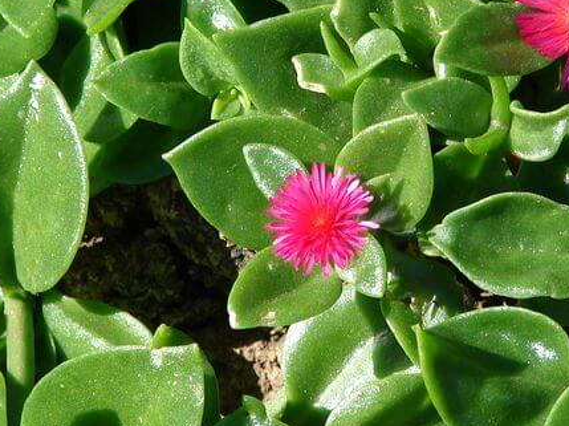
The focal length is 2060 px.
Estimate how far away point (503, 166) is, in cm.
26.1
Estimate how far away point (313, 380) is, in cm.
26.0
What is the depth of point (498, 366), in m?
0.246
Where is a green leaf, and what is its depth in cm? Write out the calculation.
Location: (13, 186)
Edges: (0, 279), (32, 67)
Size in the image = √((32 − 0)² + (279 − 67)²) = 214 px
Real size ≈ 2.8 cm
Distance = focal length × real size ÷ size in the image = 2060 × 2.8 ÷ 214 = 27.0 cm
